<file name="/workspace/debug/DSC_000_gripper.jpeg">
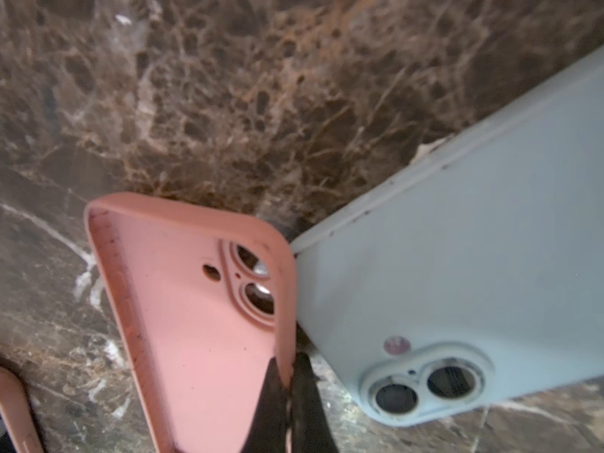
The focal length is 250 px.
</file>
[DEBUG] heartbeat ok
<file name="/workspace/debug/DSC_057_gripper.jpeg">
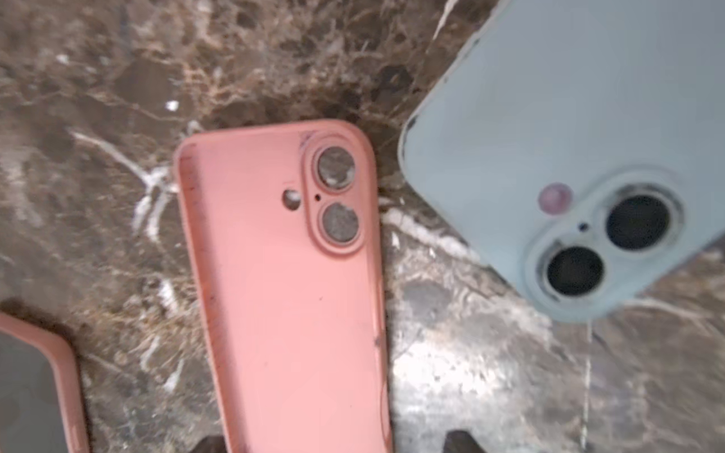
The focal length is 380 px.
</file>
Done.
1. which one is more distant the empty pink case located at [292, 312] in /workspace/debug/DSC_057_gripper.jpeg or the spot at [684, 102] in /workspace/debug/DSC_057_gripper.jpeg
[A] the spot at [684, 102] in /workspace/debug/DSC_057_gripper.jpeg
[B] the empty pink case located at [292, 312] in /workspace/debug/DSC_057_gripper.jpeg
B
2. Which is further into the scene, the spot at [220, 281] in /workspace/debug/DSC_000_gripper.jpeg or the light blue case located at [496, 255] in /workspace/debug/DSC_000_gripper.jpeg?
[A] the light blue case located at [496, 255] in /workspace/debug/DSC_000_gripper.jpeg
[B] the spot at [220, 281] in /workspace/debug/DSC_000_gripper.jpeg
B
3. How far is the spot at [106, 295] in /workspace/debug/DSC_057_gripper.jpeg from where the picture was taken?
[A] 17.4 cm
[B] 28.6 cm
A
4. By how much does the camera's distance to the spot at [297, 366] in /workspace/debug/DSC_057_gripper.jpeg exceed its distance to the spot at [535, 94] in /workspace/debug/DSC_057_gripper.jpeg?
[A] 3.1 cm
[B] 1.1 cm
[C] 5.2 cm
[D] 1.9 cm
C
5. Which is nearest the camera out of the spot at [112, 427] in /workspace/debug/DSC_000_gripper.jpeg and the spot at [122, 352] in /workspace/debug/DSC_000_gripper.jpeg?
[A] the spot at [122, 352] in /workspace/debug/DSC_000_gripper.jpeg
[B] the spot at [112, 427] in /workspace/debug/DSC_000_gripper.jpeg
A
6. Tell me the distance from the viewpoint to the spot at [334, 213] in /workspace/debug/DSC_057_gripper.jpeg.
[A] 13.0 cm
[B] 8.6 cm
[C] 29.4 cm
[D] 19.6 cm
A
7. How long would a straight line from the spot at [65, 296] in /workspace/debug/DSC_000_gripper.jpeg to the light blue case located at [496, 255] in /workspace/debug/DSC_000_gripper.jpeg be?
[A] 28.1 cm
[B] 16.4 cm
B
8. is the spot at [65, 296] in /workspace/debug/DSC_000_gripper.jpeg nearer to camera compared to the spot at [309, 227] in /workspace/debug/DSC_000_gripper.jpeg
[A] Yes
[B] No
B
